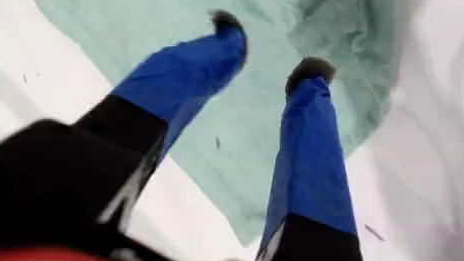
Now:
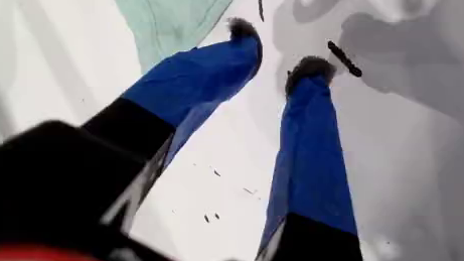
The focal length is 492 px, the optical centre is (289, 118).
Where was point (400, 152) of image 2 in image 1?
[424, 248]
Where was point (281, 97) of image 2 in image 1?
hidden
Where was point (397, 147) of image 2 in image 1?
[422, 246]
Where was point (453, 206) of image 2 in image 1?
out of view
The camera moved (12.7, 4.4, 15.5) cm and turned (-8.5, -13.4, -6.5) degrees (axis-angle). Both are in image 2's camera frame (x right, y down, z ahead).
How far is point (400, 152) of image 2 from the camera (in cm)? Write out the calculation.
In image 1: (424, 248)
Lens distortion: small
Without the rotation = (424, 248) rotated by (8.5, 13.4, 6.5) degrees = (539, 203)
Shift in x = 539 - 400 = 139 px
Pixels from centre = 539 - 289 = 250 px
Depth = (focal length * move right - pixels from centre * move ahead) / shift = (492 * 12.7 - 250 * 15.5) / 139 = (6248.4 - 3875) / 139 = 2373.4 / 139 = 17.1 cm
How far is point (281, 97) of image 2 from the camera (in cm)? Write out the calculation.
In image 1: hidden, so can't triangulate
Estimated depth ~ 20.2 cm
